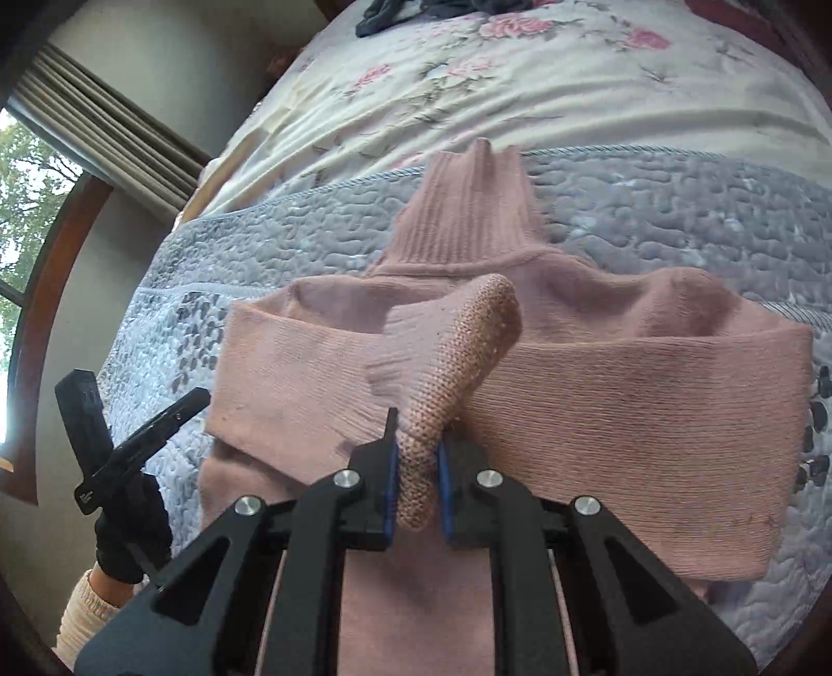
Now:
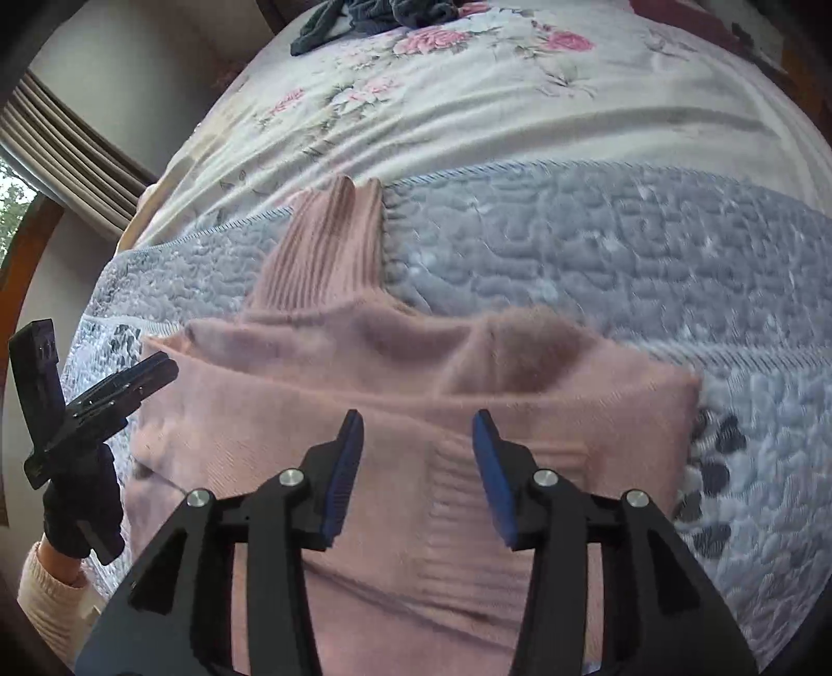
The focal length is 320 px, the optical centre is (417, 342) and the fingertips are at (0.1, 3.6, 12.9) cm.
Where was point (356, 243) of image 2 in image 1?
[516, 201]
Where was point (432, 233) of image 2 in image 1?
[589, 200]
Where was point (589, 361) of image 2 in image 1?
[737, 315]
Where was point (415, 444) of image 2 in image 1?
[621, 382]
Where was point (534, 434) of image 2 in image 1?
[717, 368]
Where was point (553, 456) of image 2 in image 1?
[726, 387]
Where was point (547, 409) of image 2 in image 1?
[722, 348]
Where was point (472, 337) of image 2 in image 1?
[653, 291]
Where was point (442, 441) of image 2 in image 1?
[647, 377]
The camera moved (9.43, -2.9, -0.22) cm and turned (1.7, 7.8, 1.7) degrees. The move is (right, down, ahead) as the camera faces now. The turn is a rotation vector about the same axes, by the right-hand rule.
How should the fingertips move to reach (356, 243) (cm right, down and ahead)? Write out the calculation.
Same point in image 1: (516, 201)
Lens distortion: too large to triangulate
Depth by eye ~ 25.0 cm
Right of the camera ~ -5.0 cm
Down from the camera ~ -8.1 cm
From the fingertips = (right, down, depth) - fingertips = (-5.0, -8.1, 25.0) - (0.1, 3.6, 12.9) = (-5.1, -11.7, 12.1) cm
Between the fingers? no
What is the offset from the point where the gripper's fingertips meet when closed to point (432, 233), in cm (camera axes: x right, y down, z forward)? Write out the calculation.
Same point in image 1: (589, 200)
Lens distortion: too large to triangulate
Depth by eye ~ 24.0 cm
Right of the camera ~ 1.2 cm
Down from the camera ~ -8.5 cm
From the fingertips = (right, down, depth) - fingertips = (1.2, -8.5, 24.0) - (0.1, 3.6, 12.9) = (1.1, -12.1, 11.1) cm
Between the fingers? no
